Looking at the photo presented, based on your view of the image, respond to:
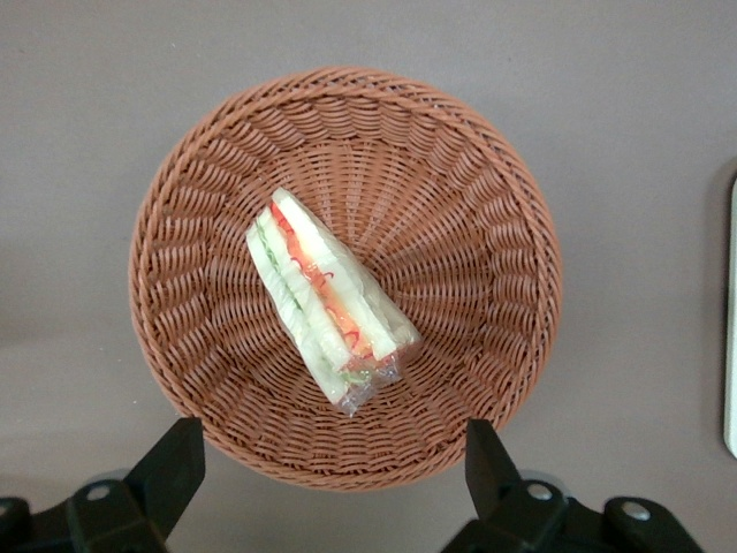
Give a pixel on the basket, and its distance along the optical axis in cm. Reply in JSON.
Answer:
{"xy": [460, 288], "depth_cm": 34.0}

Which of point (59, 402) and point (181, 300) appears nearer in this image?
point (181, 300)

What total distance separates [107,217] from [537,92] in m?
0.339

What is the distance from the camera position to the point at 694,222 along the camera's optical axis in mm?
342

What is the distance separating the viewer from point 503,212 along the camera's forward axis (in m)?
0.302

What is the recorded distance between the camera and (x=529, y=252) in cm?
29.8

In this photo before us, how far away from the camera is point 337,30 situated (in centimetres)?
31.8

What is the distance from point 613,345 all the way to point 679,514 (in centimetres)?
17.5

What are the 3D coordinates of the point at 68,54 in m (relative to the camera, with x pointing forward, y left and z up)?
(0.322, 0.220, 0.165)

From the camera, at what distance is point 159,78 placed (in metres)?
0.325

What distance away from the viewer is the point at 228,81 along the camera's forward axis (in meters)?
0.325

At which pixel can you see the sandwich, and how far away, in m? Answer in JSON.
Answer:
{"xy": [328, 300], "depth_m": 0.253}

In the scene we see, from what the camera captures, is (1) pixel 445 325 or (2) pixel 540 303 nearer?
(2) pixel 540 303

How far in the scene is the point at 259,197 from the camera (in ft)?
1.080

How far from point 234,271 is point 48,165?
0.535 ft

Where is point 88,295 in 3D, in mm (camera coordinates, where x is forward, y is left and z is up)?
(359, 229, -10)

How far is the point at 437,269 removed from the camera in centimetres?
33.4

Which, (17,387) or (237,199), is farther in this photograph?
(17,387)

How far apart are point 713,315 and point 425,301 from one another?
0.771 feet
